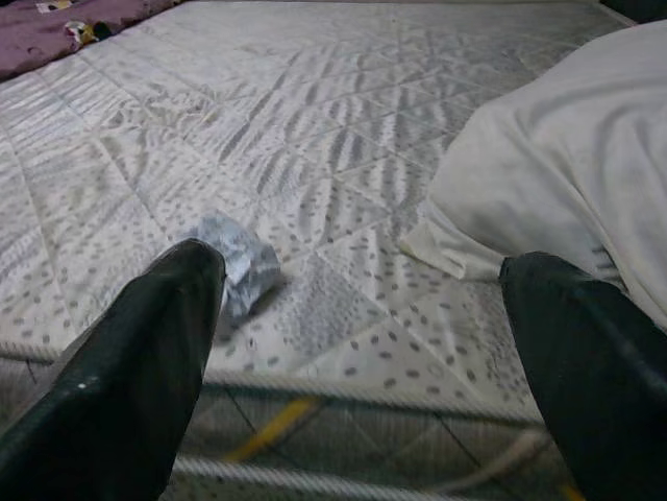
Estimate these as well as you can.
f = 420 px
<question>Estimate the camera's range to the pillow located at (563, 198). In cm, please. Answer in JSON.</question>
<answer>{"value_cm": 29.1}</answer>
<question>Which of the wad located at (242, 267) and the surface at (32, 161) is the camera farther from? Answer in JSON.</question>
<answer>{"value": "surface at (32, 161)"}</answer>
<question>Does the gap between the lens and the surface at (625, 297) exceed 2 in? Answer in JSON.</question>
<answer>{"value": true}</answer>
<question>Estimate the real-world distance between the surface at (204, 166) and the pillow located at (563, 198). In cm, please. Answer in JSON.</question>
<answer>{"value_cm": 39.5}</answer>
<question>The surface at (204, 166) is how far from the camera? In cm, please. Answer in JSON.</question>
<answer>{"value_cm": 51.9}</answer>
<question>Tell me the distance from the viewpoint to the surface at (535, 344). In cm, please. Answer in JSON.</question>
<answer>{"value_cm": 8.8}</answer>
